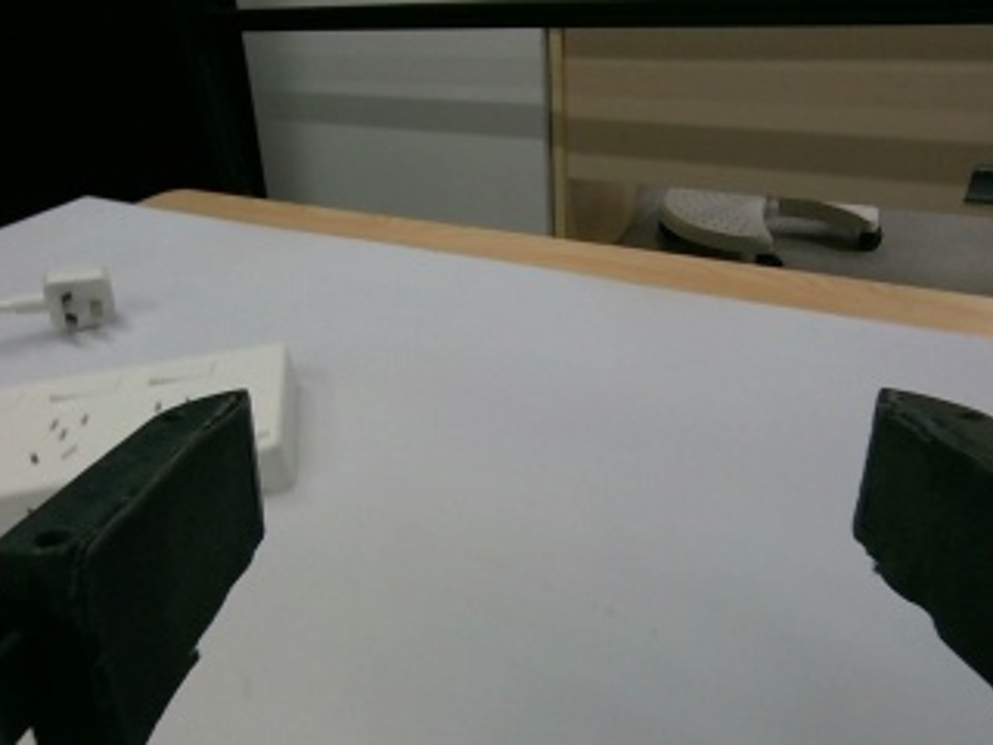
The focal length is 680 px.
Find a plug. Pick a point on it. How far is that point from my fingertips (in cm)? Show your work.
Where the fingertips would meet: at (551, 424), depth ≈ 11.2 cm
Plug: at (76, 287), depth ≈ 40.1 cm
Forward = object depth - fingertip depth = 40.1 - 11.2 = 28.9 cm
Right of the fingertips ≈ -26.1 cm
Down from the fingertips ≈ -6.1 cm
Straight-line distance = √(forward² + right² + down²) = √(28.9² + (-26.1)² + (-6.1)²) = 39.4 cm
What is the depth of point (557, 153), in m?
1.507
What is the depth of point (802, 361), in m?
0.343
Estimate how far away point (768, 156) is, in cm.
134.8
